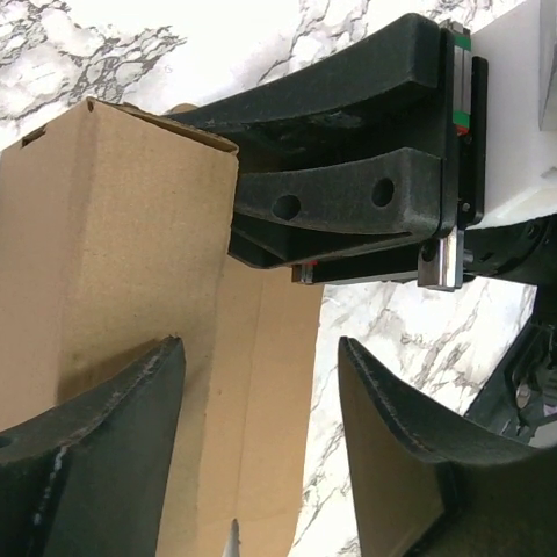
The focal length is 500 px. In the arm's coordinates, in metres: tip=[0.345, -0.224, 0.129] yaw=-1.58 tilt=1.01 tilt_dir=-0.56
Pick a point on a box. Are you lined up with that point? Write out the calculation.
Box: at (113, 272)
Going straight down, the gripper lands at: (222, 339)
Gap right in the picture ≈ -0.037 m
Gap up in the picture ≈ 0.023 m
Picture right, in the arm's axes = (cos(yaw), sin(yaw)) = (cos(-1.58), sin(-1.58)) = (-0.009, -1.000)
Picture up, in the arm's axes = (-sin(yaw), cos(yaw)) = (1.000, -0.009)
Move = gap right × picture right + gap up × picture up = -0.037 × (-0.009, -1.000) + 0.023 × (1.000, -0.009) = (0.023, 0.037) m
Goal = tip + move = (0.345, -0.224) + (0.023, 0.037) = (0.368, -0.187) m
Length of the move = √(0.023² + 0.037²) = 0.044 m
Lined up (within 0.02 m)? 0.044 ≥ 0.02, so no
